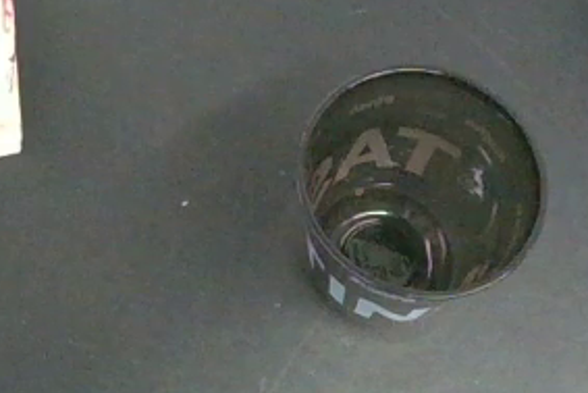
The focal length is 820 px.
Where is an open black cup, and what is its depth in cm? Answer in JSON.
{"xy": [420, 194], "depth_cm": 35.4}
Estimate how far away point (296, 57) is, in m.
0.404
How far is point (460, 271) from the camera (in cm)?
33.9
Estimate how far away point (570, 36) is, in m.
0.429
